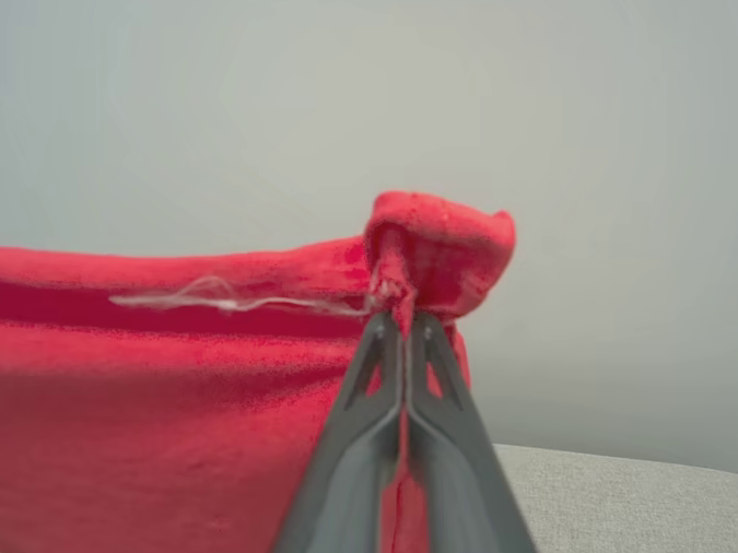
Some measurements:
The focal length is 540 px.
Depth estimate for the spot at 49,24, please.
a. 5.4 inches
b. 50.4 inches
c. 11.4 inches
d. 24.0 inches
d.
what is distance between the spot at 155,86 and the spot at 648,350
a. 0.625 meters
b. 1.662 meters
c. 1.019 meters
a.
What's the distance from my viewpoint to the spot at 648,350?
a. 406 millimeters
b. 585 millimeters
b.
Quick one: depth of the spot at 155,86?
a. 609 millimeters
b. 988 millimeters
a.
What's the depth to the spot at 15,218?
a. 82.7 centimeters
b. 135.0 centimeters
a.
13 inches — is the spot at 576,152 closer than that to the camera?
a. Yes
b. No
b.
